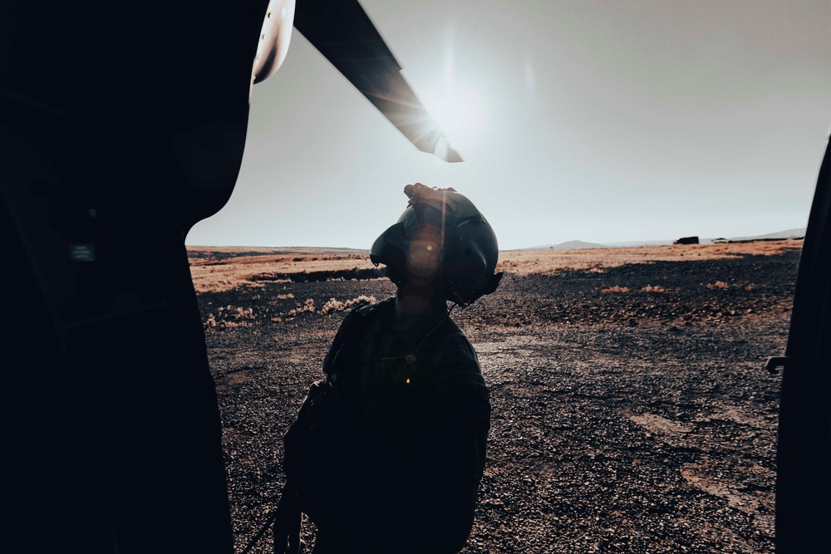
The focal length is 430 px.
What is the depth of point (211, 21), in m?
0.733
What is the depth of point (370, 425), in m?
0.930
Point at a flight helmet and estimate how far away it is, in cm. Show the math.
Pixel: (441, 244)
Endpoints: (398, 221), (501, 277)
Size in the image = √((501 − 398)² + (277 − 221)²) = 117 px
Real size ≈ 28.0 cm
Depth = focal length × real size / size in the image = 430 × 28.0 / 117 = 102.9 cm
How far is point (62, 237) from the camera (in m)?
0.693
